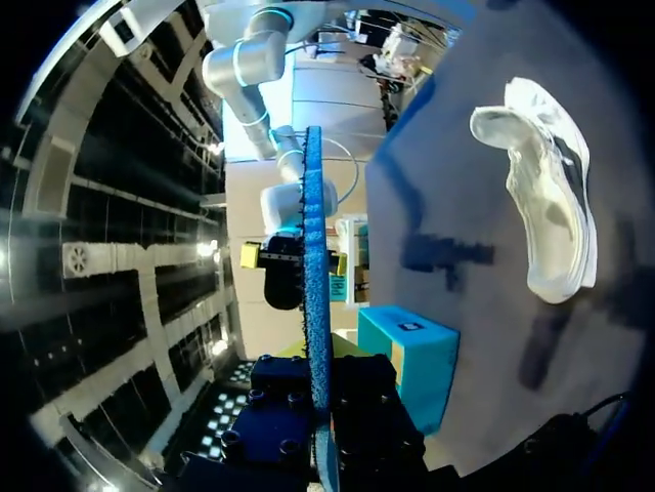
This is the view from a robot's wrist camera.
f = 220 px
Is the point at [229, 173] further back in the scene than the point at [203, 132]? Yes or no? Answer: No.
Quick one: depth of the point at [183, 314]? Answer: 468 centimetres, roughly.
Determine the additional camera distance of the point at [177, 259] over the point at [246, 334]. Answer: Approximately 217 centimetres.
